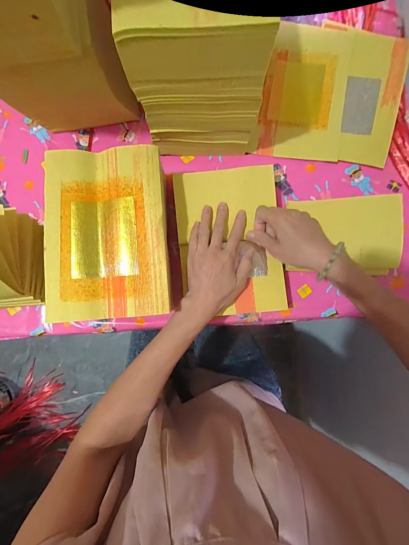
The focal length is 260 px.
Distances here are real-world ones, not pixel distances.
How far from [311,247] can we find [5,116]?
0.57 meters

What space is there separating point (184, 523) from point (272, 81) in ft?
2.02

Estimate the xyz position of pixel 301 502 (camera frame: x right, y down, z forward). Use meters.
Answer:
(0.077, 0.184, 0.205)

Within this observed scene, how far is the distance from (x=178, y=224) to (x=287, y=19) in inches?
16.87

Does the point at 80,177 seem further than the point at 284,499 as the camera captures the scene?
Yes

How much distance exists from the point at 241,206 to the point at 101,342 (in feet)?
3.37

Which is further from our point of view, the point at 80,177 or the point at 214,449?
the point at 80,177

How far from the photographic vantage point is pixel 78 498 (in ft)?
0.82

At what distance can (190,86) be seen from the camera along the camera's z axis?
1.006ft

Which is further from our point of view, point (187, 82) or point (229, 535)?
point (187, 82)

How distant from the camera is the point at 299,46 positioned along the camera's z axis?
0.46m

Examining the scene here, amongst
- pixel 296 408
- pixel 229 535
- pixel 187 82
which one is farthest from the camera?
pixel 296 408

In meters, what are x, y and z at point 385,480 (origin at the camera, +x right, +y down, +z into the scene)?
(0.166, 0.190, 0.234)

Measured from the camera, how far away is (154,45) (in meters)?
0.26

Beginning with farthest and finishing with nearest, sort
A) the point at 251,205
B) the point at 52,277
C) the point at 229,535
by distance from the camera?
the point at 251,205 > the point at 52,277 > the point at 229,535

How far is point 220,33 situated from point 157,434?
0.42 m

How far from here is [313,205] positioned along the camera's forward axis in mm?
427

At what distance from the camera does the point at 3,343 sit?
115.9 centimetres

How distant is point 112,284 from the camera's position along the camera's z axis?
1.113ft

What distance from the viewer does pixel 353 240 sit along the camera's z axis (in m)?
0.39

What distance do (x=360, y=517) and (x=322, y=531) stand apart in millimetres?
45

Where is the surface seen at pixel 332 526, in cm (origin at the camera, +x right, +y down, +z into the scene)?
(9.8, 19.5, 19.6)

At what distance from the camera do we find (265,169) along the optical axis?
403 millimetres
